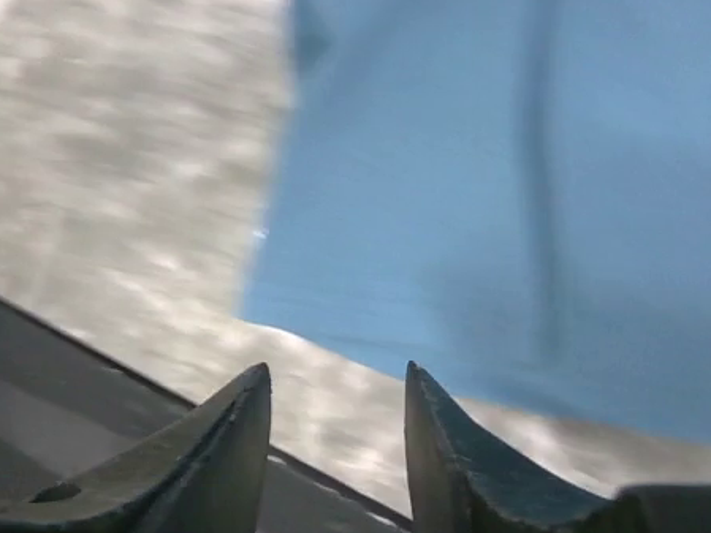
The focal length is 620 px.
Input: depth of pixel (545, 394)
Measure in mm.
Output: 224 millimeters.
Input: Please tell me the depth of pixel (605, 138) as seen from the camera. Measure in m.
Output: 0.209 meters.
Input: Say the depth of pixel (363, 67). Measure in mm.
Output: 231 millimeters.
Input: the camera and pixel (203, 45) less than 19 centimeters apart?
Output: Nope.
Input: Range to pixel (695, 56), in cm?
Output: 19.9 centimeters.
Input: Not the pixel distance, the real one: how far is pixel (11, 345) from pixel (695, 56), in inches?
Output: 12.1 inches.
